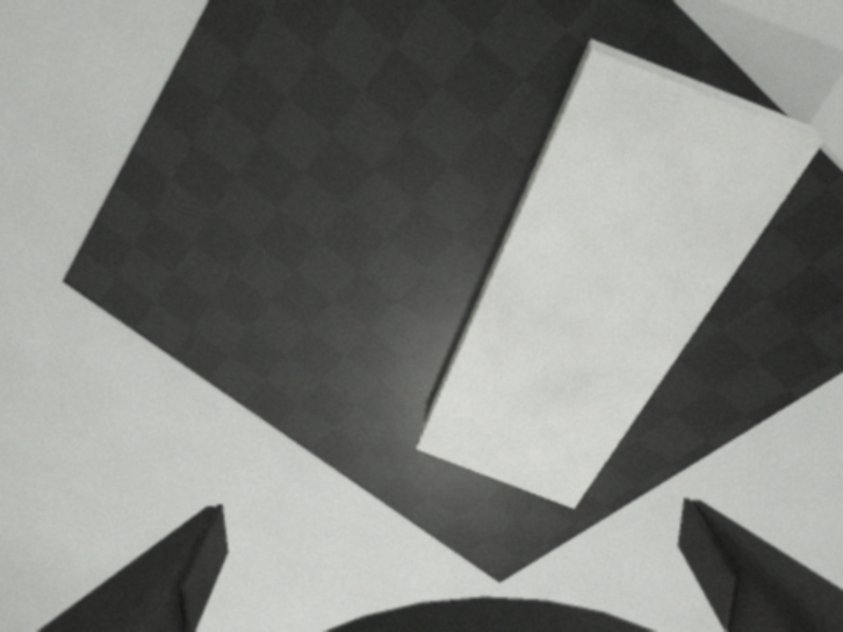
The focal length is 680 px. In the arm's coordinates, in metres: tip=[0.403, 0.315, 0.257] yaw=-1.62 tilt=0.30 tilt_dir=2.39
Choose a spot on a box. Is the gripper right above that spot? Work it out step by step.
Box: pixel (608, 269)
Spot straight below the gripper: (523, 188)
Error right in the image ≈ 0.045 m
Error up in the image ≈ -0.029 m
Image right, in the arm's axes = (cos(yaw), sin(yaw)) = (cos(-1.62), sin(-1.62)) = (-0.049, -0.999)
Image up, in the arm's axes = (-sin(yaw), cos(yaw)) = (0.999, -0.049)
Move = error right × image right + error up × image up = 0.045 × (-0.049, -0.999) + (-0.029) × (0.999, -0.049) = (-0.031, -0.044) m
Target = tip + move = (0.403, 0.315) + (-0.031, -0.044) = (0.372, 0.271) m
Length of the move = √((-0.031)² + (-0.044)²) = 0.054 m
Lined up (within 0.02 m)? 0.054 ≥ 0.02, so no
